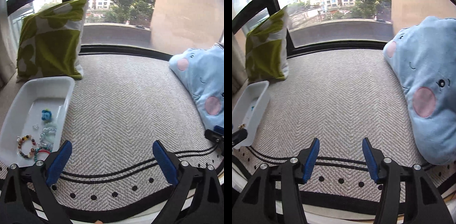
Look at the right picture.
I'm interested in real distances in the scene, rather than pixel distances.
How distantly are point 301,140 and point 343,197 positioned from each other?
183 millimetres

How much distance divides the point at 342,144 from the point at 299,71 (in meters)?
0.380

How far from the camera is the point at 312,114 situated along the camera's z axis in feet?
1.006

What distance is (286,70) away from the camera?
433 mm

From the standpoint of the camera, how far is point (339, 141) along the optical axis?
25.9cm

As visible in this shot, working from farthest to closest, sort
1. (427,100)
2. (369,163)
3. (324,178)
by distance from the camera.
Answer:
(324,178), (427,100), (369,163)

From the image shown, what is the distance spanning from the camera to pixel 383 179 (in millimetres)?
62

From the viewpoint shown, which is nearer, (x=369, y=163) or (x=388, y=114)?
(x=369, y=163)

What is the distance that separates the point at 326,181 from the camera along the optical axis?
0.208 meters

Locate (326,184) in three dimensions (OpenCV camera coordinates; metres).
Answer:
(-0.040, 0.169, 0.204)

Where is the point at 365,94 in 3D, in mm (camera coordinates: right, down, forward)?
(66, -54, 327)

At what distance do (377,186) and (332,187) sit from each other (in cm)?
10.5

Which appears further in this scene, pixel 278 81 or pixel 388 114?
pixel 278 81

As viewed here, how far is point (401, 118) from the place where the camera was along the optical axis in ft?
0.897

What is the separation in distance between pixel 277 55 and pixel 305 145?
42.3cm

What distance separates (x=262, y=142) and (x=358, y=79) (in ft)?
1.329

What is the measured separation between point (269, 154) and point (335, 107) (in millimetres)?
258

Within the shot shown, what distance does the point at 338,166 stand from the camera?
0.226m

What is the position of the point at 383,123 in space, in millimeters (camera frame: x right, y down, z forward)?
(108, 30, 273)

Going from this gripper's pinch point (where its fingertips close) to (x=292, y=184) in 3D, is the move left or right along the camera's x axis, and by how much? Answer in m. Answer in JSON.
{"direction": "left", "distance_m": 0.028}

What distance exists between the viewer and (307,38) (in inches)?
19.73

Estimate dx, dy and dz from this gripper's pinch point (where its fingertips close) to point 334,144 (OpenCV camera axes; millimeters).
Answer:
(-18, 40, 128)

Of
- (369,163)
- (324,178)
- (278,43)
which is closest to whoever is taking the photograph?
(369,163)

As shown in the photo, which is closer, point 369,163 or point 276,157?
point 369,163

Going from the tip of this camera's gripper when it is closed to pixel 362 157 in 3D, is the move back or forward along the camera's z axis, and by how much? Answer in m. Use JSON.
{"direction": "forward", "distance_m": 0.104}

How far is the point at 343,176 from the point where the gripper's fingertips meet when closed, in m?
0.138

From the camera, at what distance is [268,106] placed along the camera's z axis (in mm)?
348
